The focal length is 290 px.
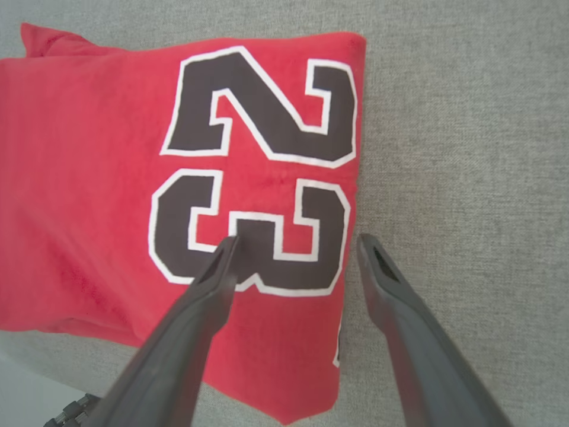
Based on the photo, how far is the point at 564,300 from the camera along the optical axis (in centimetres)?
10.3

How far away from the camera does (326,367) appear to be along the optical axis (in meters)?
0.116

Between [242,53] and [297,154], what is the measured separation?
0.163ft

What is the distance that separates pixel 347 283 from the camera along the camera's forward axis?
134 millimetres

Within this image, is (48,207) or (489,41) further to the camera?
(48,207)

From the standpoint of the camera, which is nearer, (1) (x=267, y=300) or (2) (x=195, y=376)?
(2) (x=195, y=376)

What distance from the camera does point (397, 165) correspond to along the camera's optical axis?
13.1 cm

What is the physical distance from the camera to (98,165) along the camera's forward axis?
0.460 feet

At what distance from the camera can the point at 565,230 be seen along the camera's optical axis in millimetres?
105

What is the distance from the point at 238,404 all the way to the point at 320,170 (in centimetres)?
13.3

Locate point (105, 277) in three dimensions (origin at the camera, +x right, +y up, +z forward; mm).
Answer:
(-85, -31, 141)

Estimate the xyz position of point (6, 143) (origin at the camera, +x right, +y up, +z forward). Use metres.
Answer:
(-0.150, 0.038, 0.165)

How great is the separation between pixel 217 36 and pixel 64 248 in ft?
0.462

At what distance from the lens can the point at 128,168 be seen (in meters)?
0.134

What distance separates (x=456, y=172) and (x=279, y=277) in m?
0.089

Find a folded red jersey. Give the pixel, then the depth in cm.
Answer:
[66,196], 14.6 cm

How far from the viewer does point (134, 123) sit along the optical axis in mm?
138

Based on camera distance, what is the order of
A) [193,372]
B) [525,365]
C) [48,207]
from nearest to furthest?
[193,372], [525,365], [48,207]
